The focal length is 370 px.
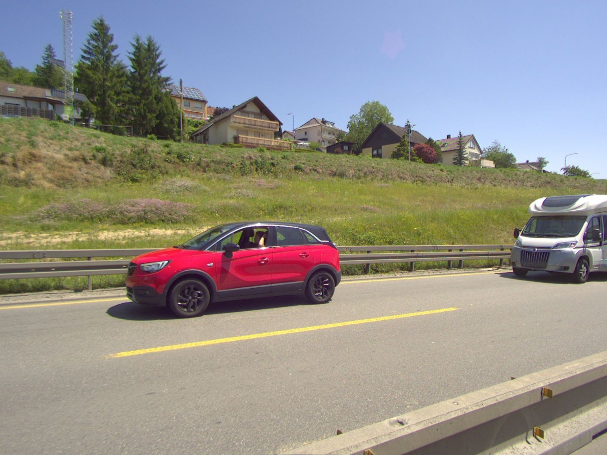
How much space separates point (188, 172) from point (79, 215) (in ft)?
59.1

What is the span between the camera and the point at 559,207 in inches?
505

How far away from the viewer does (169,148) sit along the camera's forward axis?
36816 millimetres

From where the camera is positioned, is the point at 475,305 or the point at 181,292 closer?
the point at 181,292

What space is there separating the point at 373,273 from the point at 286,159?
105 feet

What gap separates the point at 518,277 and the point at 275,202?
15.8 metres

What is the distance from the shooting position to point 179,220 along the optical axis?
63.2ft

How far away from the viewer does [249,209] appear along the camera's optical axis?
22777 mm

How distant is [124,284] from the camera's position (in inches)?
341

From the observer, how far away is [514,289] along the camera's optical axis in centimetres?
930

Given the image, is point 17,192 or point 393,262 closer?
point 393,262

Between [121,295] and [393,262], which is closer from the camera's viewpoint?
[121,295]

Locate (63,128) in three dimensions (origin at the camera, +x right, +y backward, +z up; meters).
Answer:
(-19.92, -31.10, 7.90)

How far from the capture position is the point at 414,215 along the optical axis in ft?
69.0

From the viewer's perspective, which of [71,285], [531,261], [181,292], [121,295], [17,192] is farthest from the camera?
[17,192]

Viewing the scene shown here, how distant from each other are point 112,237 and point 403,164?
138 feet

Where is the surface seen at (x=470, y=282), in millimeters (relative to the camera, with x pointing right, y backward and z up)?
(4523, -10110, -1442)

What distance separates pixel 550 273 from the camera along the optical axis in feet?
41.6

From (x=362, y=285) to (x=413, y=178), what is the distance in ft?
130

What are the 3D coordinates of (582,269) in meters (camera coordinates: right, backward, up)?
(8.78, -11.73, -1.28)

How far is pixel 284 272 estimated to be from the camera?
276 inches

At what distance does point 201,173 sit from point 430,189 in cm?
2396

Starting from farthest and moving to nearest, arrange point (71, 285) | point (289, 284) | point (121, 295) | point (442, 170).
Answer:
point (442, 170), point (71, 285), point (121, 295), point (289, 284)
